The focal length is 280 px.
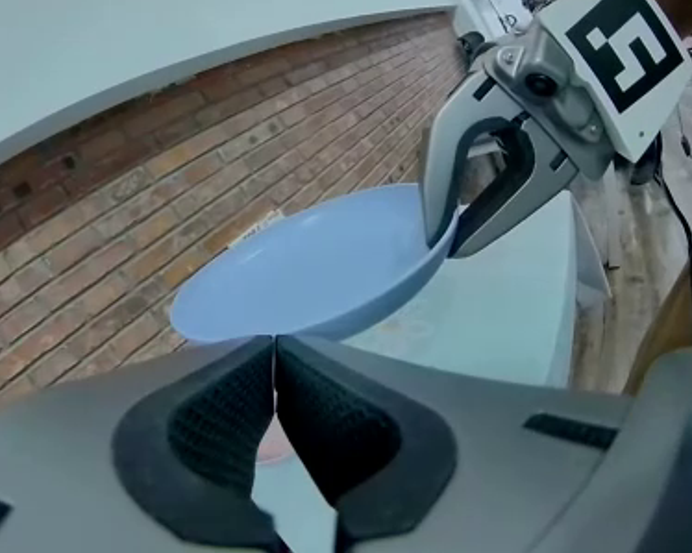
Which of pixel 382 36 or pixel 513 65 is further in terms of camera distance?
pixel 382 36

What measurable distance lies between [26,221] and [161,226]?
301mm

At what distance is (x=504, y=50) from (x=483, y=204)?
0.314 ft

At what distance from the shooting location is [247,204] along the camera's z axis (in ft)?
2.251

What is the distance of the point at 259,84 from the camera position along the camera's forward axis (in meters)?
0.676

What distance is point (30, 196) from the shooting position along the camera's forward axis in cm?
32.4

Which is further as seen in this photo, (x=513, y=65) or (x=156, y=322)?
(x=156, y=322)

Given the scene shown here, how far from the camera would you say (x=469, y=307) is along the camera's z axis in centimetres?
51.5

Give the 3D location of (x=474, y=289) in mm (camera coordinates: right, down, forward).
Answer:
(243, 32, 543)

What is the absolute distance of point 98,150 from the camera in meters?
0.408

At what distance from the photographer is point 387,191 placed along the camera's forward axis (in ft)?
0.857

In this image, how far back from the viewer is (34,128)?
24.3 centimetres

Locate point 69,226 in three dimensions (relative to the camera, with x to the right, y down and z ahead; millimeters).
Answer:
(-561, -64, 394)

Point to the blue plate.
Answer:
[302,274]

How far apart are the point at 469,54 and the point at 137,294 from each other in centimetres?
286.6

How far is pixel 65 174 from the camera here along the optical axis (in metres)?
0.368

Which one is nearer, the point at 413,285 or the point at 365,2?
the point at 413,285

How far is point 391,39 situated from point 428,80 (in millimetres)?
374
